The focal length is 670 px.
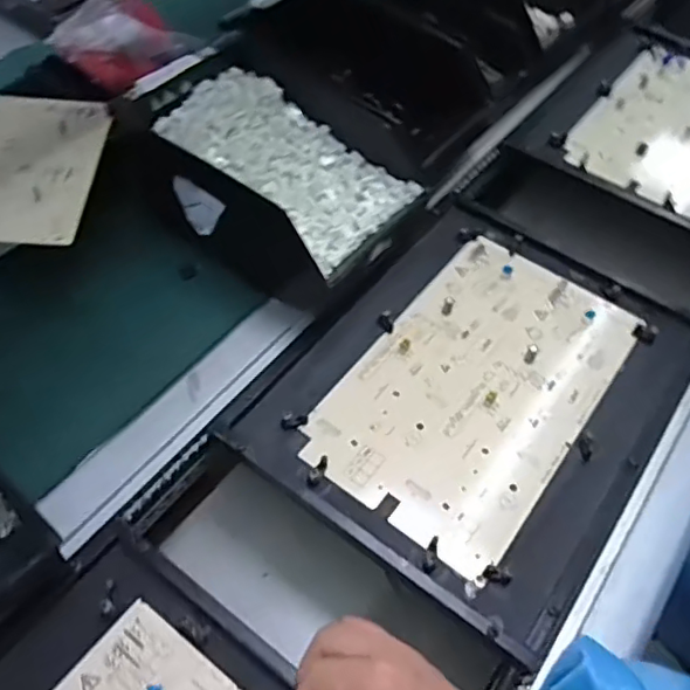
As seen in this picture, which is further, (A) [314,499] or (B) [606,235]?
(B) [606,235]

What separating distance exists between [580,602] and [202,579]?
278mm

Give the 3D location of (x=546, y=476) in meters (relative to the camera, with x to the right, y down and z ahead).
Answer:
(0.150, 0.098, 0.499)

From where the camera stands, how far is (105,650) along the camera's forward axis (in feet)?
1.346

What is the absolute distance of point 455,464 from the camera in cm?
49.9

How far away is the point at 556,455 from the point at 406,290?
18.6cm

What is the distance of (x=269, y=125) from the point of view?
590mm

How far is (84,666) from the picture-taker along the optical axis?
404 mm

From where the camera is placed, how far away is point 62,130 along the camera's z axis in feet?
1.782

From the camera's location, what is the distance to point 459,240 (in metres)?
0.627

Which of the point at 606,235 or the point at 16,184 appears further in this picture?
the point at 606,235

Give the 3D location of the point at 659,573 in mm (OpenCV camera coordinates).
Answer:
(207, 151, 444)

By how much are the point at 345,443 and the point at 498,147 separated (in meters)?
0.383

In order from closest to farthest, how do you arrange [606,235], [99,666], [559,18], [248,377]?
[99,666], [248,377], [606,235], [559,18]

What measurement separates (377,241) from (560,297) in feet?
0.572

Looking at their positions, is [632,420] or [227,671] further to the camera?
[632,420]

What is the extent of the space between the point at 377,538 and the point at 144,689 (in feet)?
0.551

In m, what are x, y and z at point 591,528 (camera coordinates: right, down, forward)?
(0.171, 0.127, 0.468)

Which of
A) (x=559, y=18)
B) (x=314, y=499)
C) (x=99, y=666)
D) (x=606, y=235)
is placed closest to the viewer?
(x=99, y=666)

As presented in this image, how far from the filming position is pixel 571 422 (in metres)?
0.525

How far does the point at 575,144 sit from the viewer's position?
0.723m

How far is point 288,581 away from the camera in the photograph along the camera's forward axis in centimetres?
54.7

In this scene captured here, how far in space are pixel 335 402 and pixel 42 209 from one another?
260mm
